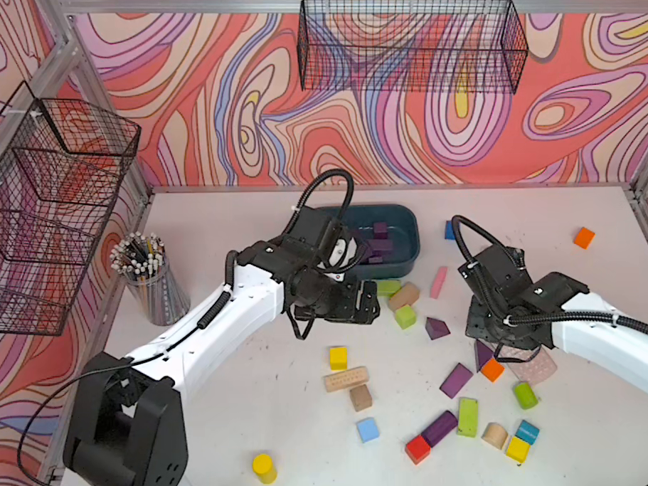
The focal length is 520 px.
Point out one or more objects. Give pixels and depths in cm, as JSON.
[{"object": "purple brick", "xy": [459, 376], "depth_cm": 92.6}, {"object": "purple triangular prism", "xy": [435, 329], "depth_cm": 96.5}, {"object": "purple long brick", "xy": [446, 421], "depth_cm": 86.1}, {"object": "pen holder cup", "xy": [141, 262], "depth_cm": 86.8}, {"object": "natural wood cylinder", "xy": [495, 433], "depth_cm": 86.1}, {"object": "yellow wooden cylinder", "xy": [263, 465], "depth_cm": 78.8}]
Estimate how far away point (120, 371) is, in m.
0.456
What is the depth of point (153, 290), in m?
0.923
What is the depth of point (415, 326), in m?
0.994
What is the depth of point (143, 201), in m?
1.255
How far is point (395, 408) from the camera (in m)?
0.896
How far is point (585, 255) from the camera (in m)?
1.115
